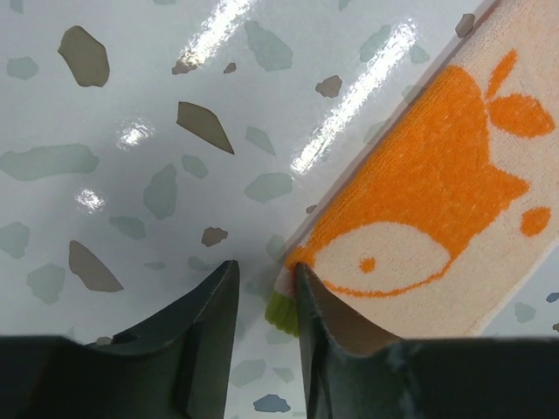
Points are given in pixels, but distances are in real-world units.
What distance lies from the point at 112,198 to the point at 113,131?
26mm

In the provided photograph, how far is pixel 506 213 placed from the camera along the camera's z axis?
17.8 cm

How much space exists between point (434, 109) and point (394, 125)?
0.019 metres

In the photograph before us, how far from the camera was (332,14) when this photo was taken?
12.9cm

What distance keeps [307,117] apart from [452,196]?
8.4 centimetres

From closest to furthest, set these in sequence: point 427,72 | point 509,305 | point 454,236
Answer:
point 427,72 → point 454,236 → point 509,305

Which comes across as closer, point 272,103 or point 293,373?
point 272,103

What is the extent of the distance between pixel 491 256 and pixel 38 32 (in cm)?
22.3

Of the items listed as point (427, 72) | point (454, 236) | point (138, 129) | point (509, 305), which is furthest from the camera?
point (509, 305)

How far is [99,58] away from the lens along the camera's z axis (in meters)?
0.116

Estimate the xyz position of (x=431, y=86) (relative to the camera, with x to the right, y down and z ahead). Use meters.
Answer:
(0.064, -0.055, 0.148)

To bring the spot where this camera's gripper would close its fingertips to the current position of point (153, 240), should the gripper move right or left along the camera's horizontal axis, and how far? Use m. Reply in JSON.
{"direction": "left", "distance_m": 0.046}

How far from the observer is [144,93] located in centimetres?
12.2

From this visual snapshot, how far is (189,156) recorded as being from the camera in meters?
0.133

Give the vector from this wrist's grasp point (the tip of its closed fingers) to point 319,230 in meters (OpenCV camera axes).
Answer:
(0.024, -0.016, 0.007)

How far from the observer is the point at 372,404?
0.131ft

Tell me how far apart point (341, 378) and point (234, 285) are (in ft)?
0.273

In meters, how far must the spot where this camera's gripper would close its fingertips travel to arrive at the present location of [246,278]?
0.013

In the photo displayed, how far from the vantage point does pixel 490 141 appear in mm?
161

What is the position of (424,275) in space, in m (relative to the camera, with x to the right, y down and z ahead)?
(0.073, 0.033, 0.178)

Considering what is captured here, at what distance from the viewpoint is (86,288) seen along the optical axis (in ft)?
0.455

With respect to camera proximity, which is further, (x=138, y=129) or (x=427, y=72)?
(x=427, y=72)

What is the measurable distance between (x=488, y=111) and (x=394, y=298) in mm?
102

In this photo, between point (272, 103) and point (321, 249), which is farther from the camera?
point (321, 249)

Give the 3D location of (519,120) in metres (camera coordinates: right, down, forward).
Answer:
(0.112, -0.044, 0.162)

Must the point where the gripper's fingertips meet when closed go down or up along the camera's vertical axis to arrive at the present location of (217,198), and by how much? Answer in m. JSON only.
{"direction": "up", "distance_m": 0.030}

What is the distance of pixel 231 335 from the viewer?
124mm
